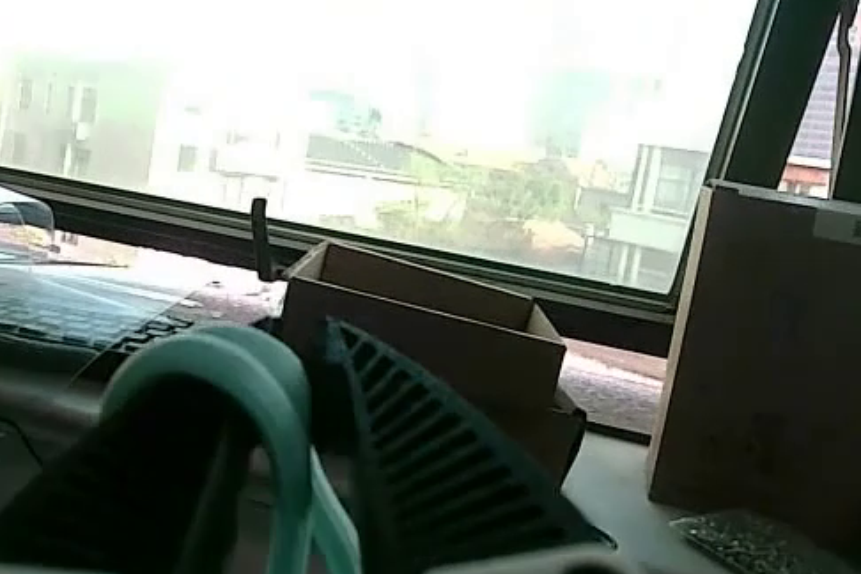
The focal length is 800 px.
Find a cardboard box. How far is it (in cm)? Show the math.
Location: (773, 422)
Endpoints: (763, 513), (824, 200)
Size in the image = √((824 − 763)² + (513 − 200)²) = 319 px
True size ≈ 15.7 cm
Depth = focal length × true size ÷ size in the image = 800 × 15.7 ÷ 319 = 39.4 cm
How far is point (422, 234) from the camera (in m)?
0.695
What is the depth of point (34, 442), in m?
0.407
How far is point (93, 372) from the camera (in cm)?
42.8
